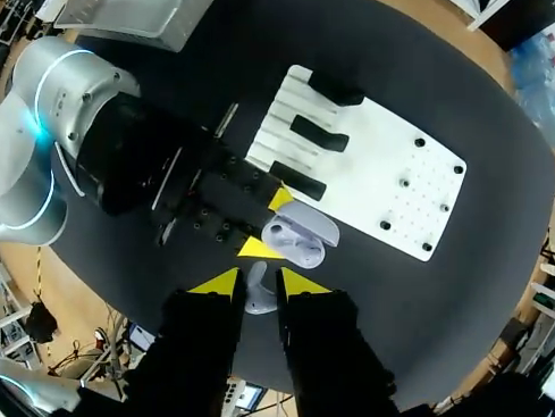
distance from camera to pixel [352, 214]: 0.29 m
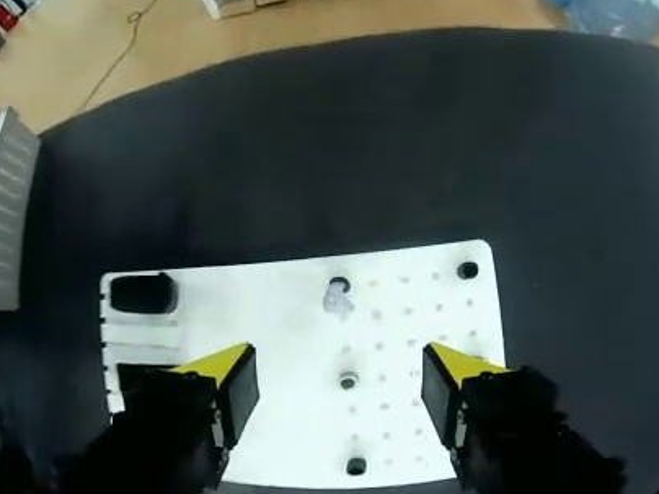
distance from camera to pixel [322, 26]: 1.19 m
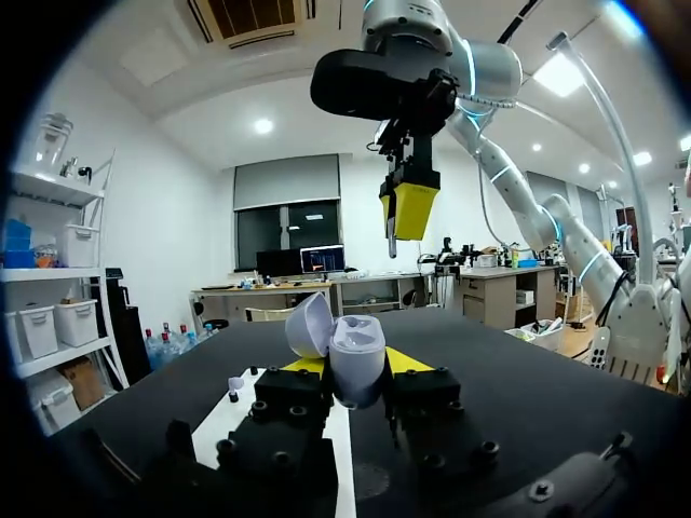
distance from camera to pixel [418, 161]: 0.13 m
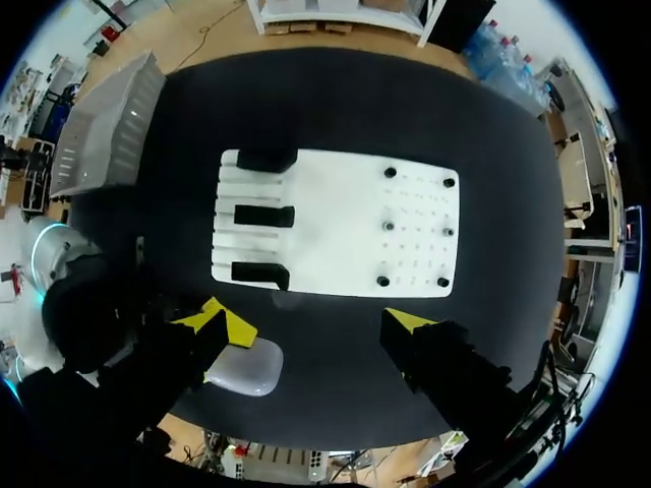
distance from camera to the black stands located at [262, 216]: 0.21 m
